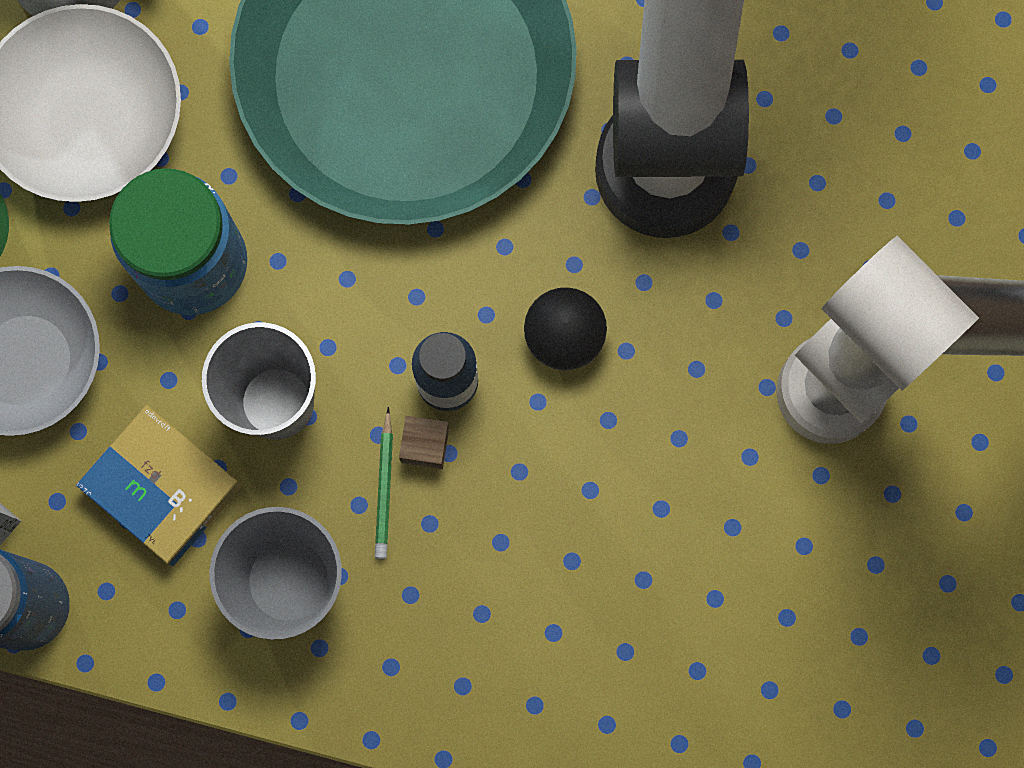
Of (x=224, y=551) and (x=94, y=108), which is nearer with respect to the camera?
(x=224, y=551)

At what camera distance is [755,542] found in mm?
1390

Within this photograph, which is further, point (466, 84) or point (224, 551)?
point (466, 84)

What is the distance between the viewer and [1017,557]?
138.8cm

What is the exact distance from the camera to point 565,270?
1.422 m

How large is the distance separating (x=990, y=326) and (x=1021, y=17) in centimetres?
44.9

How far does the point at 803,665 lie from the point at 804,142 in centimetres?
36.7

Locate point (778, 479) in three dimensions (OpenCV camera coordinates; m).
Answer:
(0.184, 0.066, 1.397)

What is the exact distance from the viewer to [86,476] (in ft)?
4.499

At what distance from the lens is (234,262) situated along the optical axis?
4.485 feet

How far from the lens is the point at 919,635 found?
1.380 metres

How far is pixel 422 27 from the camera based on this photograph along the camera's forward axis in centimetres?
144.7

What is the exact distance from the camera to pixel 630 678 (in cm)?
137.5

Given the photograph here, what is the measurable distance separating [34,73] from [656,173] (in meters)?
0.457

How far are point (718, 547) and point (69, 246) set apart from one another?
0.499m

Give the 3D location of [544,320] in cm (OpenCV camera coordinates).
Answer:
(2.2, -4.3, 136.2)
